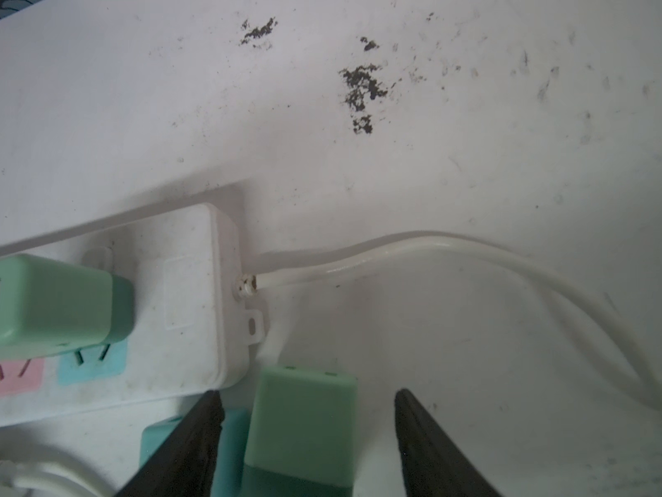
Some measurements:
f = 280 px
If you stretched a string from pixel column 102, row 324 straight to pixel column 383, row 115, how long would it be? Roughly 16.7cm in a straight line.
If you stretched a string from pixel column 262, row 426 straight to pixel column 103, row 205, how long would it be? Roughly 16.6cm in a straight line.
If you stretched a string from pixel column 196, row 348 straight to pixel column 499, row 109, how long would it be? Roughly 18.8cm in a straight line.
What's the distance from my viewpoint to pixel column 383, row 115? 16.4cm or so.
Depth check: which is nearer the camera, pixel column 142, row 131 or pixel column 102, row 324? Going with pixel column 102, row 324.
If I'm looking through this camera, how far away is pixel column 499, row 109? It's roughly 15.8cm from the lens.
